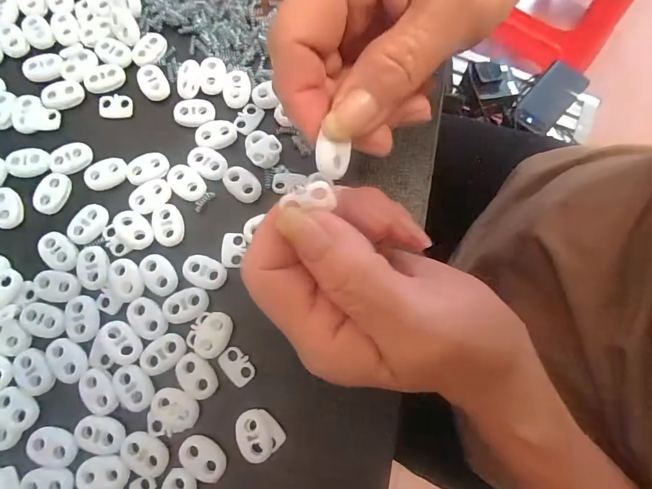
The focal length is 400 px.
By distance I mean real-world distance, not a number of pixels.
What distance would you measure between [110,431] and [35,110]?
0.584ft

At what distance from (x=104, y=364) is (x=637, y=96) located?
131.0 cm

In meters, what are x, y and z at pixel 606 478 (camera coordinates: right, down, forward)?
(0.134, 0.112, 0.192)

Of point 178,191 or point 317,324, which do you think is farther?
point 178,191

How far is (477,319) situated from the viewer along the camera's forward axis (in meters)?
0.13

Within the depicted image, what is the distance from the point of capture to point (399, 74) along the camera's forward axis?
0.451ft

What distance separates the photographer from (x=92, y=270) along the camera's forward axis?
20.2 centimetres

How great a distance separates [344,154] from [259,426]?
127 millimetres

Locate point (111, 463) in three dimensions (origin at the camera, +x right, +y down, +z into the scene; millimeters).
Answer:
(-96, 98, 180)

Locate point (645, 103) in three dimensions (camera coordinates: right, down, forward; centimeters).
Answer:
(82.0, -36.1, 103.2)

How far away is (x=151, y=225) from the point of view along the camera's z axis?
208mm

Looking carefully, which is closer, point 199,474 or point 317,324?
point 317,324

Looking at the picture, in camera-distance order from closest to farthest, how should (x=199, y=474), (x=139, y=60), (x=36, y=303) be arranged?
(x=199, y=474), (x=36, y=303), (x=139, y=60)

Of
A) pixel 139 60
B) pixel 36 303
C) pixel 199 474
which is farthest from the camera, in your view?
pixel 139 60

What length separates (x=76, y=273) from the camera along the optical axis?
0.20 metres

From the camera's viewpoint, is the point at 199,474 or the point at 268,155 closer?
the point at 199,474

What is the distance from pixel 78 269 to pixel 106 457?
0.09 m

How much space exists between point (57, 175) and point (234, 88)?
0.11m

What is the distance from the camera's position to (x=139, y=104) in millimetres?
229

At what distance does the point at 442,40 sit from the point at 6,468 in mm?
253

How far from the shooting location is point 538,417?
0.15 meters

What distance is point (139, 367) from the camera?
191mm

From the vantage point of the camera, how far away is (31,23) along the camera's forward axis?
23.9 cm
